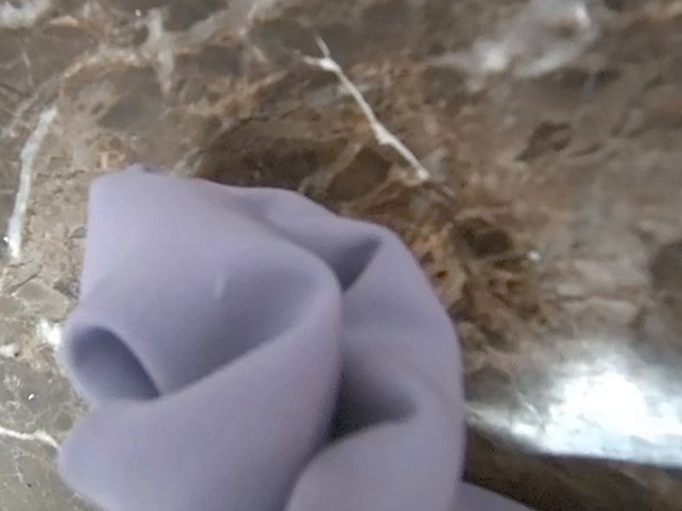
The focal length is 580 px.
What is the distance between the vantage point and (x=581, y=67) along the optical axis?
78mm

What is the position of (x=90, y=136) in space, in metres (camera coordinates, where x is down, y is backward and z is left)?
(-0.022, -0.105, 0.049)

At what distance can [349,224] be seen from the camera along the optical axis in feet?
0.305

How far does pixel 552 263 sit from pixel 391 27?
39 millimetres

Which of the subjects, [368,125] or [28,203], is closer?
[368,125]

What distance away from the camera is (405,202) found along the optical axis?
0.306 feet

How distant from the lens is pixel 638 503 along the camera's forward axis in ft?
0.343

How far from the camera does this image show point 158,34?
0.092 meters

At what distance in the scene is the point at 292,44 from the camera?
87mm

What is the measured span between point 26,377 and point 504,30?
136 millimetres

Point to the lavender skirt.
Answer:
(259,380)

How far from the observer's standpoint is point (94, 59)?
0.320ft

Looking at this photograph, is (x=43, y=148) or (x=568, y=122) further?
(x=43, y=148)

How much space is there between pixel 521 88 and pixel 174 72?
2.14 inches

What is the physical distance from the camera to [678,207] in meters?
0.083

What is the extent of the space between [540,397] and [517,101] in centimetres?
4.5

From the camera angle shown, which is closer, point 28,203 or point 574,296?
point 574,296

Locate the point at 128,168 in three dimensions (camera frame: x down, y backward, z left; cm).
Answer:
(-1.6, -10.6, 4.2)
